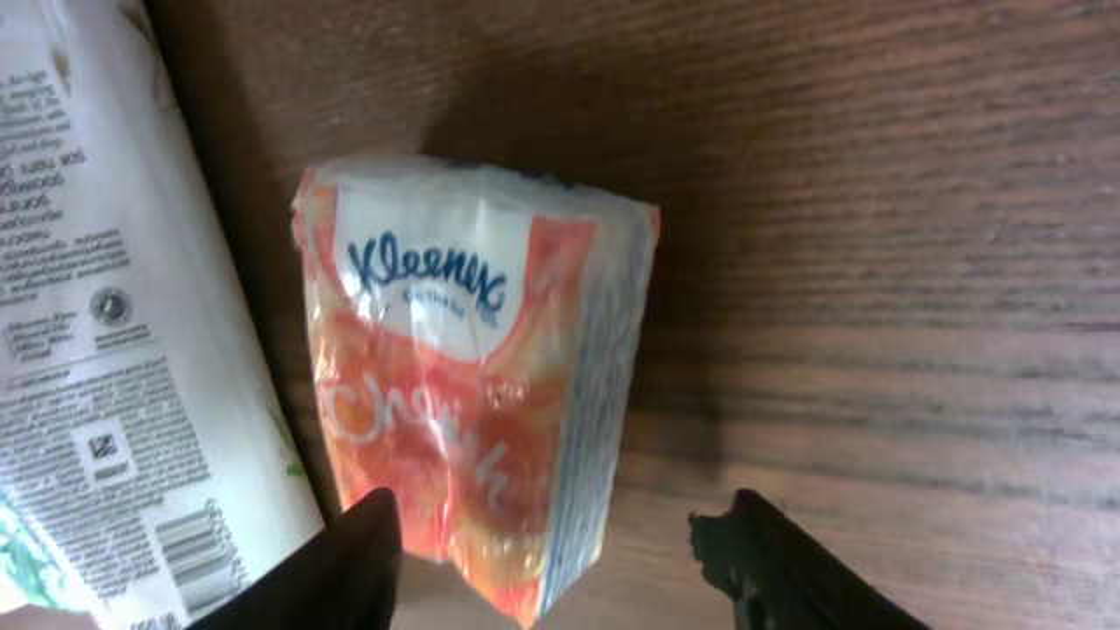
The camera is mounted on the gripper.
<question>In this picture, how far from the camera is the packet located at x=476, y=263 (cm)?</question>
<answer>7.9 centimetres</answer>
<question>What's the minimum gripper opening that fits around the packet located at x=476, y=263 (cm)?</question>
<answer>5.5 centimetres</answer>
